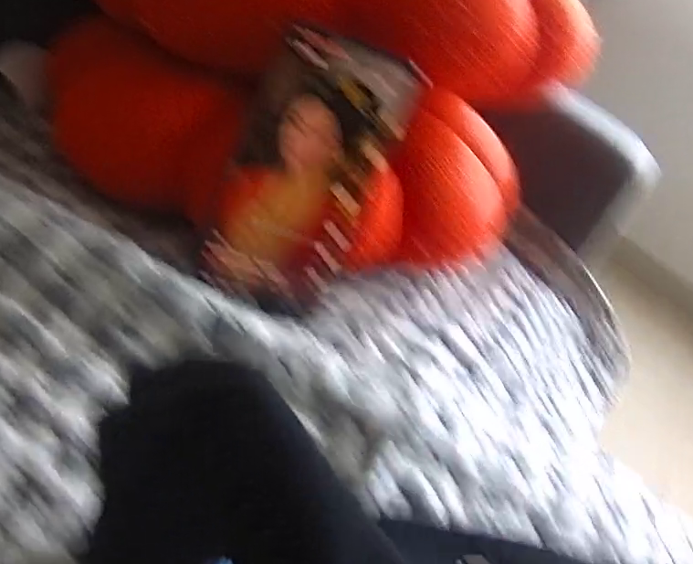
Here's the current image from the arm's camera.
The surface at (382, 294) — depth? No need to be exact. Its depth is about 46 centimeters.
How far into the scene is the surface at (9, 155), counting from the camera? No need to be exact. The depth is 42 centimeters.
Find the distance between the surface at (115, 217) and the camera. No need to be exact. 41 centimeters from the camera.
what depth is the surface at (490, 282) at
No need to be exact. The depth is 55 centimeters.
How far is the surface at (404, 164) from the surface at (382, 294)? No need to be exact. That's roughly 9 centimeters.
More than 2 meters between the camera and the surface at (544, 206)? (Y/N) N
